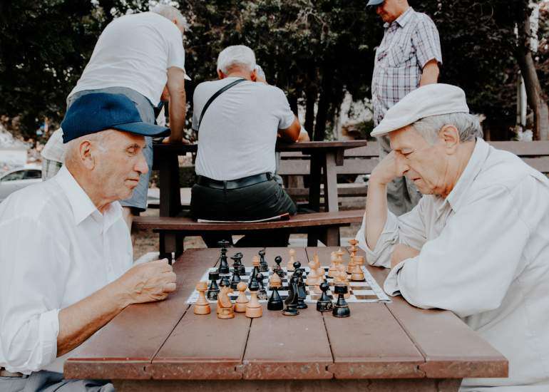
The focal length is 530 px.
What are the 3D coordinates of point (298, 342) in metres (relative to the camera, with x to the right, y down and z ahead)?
(0.07, 0.41, 1.50)

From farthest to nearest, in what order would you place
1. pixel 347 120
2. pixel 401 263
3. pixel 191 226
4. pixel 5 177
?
pixel 347 120 > pixel 5 177 > pixel 191 226 > pixel 401 263

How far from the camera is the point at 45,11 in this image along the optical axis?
918 centimetres

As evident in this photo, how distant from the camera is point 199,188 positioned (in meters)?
4.24

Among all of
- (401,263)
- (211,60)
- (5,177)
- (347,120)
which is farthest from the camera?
(347,120)

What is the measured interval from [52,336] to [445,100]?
1659 mm

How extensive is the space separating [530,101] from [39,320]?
40.6 feet

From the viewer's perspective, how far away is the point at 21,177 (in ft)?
58.3

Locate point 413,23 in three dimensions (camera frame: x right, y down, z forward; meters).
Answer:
(1.26, -1.57, 4.86)

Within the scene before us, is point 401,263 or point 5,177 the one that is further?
point 5,177

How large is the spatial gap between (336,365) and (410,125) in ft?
3.68

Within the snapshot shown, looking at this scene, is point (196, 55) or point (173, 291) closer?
point (173, 291)

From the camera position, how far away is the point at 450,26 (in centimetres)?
1162

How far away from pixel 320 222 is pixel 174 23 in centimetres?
213

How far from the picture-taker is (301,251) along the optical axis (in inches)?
115

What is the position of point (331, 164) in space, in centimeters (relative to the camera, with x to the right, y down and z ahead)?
(56, -31, 521)

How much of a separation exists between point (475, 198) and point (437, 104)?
1.38 feet

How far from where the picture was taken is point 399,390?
1.47 m

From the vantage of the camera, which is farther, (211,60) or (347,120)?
(347,120)

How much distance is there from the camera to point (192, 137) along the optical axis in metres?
17.5

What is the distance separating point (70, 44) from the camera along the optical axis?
32.0 ft

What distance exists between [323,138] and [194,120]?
12.7m

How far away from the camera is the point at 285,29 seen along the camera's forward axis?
12.7 metres
